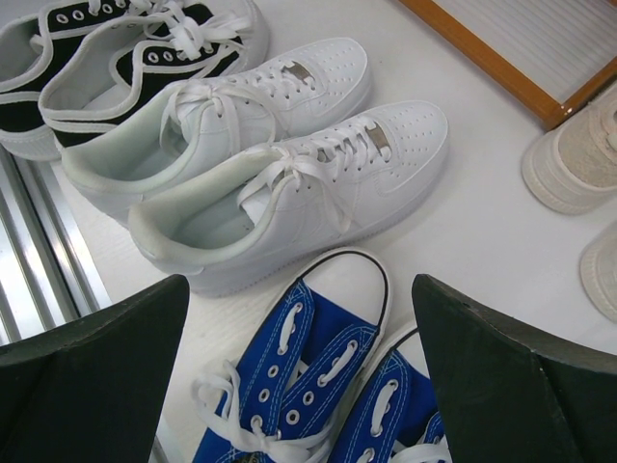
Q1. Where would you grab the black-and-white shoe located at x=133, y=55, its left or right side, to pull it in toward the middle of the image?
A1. Right.

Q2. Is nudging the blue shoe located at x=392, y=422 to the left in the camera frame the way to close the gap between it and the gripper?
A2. Yes.

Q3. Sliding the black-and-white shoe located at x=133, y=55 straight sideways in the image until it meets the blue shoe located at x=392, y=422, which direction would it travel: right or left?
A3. Right.

